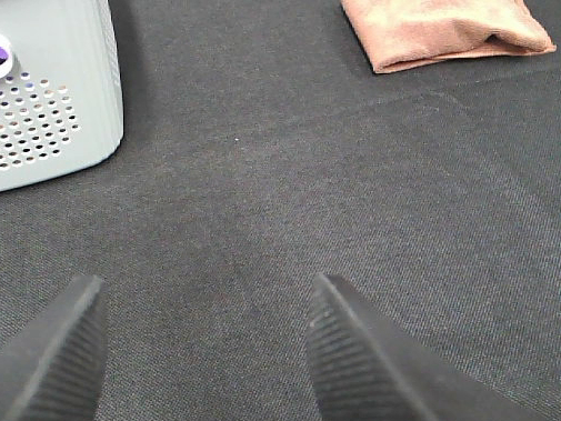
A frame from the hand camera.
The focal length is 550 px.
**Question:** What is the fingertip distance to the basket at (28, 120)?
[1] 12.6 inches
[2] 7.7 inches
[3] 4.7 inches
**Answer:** [1] 12.6 inches

